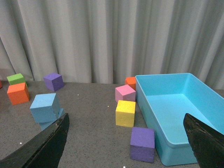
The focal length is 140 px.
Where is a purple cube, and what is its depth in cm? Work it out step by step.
Location: (142, 143)
Edges: (141, 161), (144, 128)
Apparent size = √((144 − 141)² + (161 − 128)²) = 33 px
Physical size ≈ 8.2 cm
Distance from the camera = focal length × physical size ÷ apparent size = 140 × 8.2 ÷ 33 = 34.8 cm
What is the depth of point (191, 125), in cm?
9.1
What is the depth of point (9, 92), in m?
0.539
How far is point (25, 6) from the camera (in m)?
0.536
